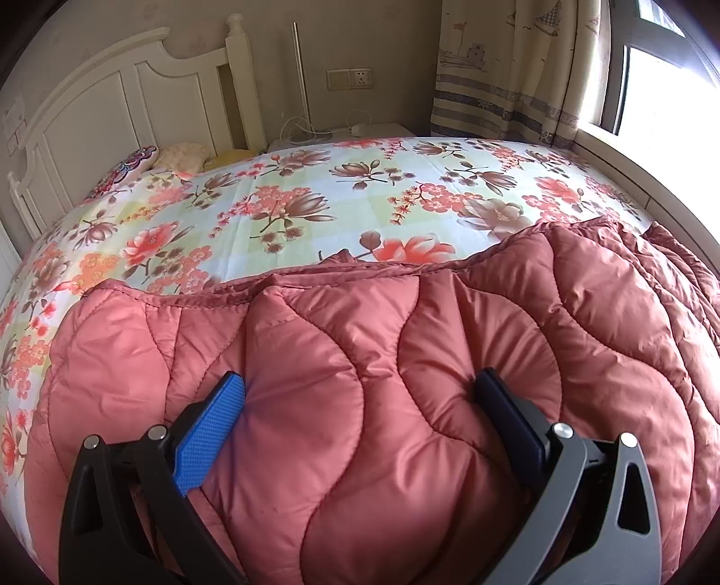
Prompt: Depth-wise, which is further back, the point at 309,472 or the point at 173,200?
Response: The point at 173,200

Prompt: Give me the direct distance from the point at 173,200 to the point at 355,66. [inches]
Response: 34.4 inches

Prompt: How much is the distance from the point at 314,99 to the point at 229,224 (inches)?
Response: 34.1 inches

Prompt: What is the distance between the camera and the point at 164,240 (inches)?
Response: 9.9 inches

